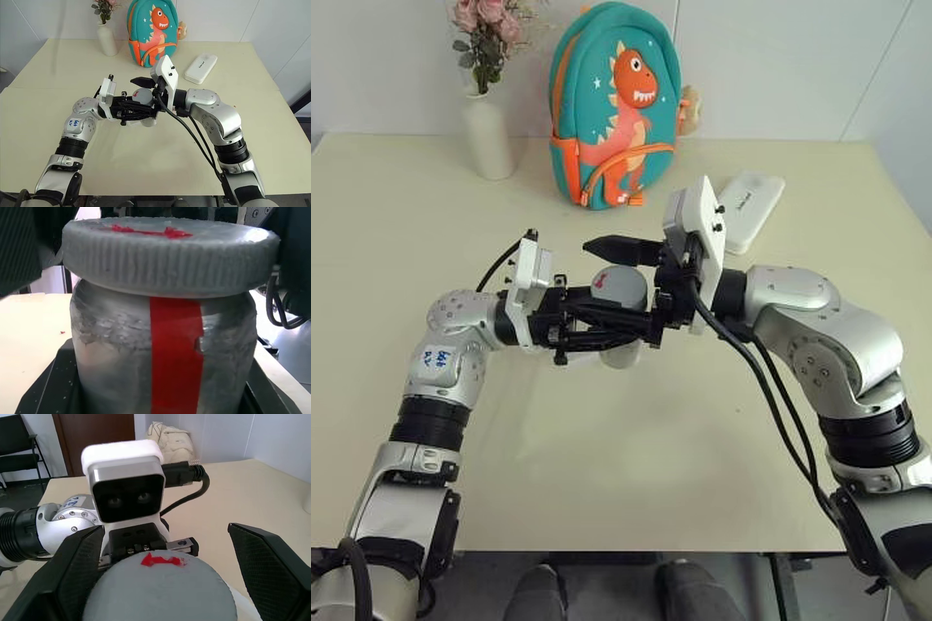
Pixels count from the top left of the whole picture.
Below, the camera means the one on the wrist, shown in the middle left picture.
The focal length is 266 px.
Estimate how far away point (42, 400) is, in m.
0.060
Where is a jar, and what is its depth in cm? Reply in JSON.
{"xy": [161, 398], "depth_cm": 5.6}
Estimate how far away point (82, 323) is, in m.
0.060
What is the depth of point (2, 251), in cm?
5.8
